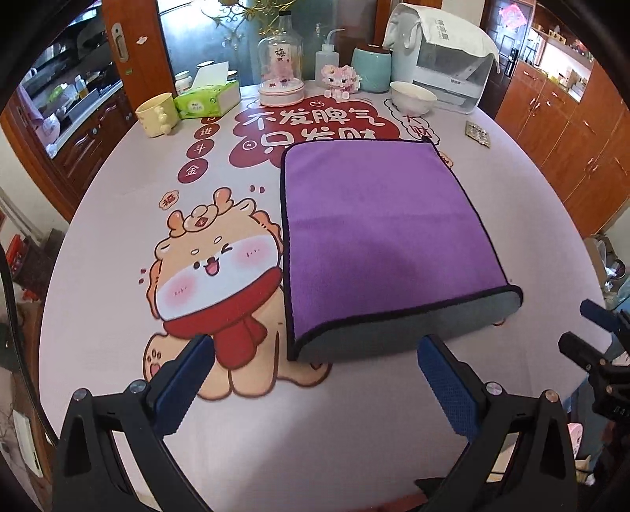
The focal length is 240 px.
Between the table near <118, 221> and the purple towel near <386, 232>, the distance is 41.4 centimetres.
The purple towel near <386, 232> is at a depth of 28.5 centimetres.
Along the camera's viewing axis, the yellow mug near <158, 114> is 35.6 centimetres out.
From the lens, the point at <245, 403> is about 19.7 centimetres away.
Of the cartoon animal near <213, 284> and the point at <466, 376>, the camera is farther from the cartoon animal near <213, 284>.
